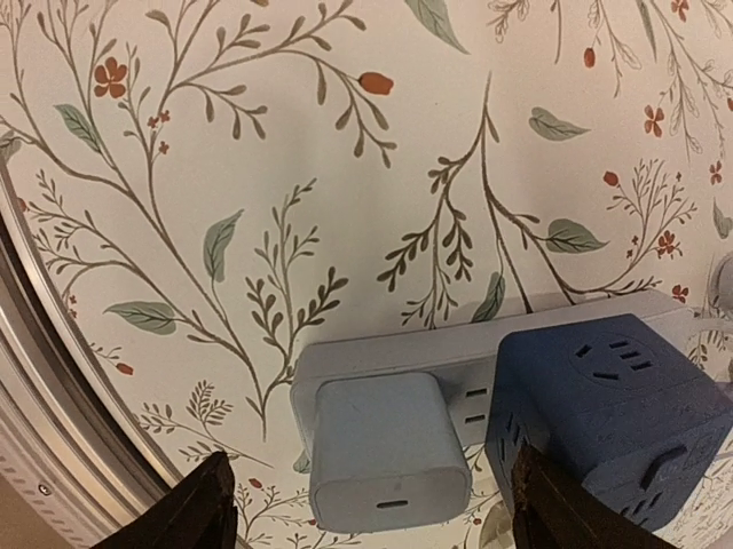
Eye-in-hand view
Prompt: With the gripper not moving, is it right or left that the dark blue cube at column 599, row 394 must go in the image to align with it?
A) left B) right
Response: A) left

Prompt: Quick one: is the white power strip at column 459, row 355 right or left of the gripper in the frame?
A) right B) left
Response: A) right

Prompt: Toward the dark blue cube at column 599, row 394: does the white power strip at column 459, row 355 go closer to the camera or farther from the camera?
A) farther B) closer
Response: B) closer

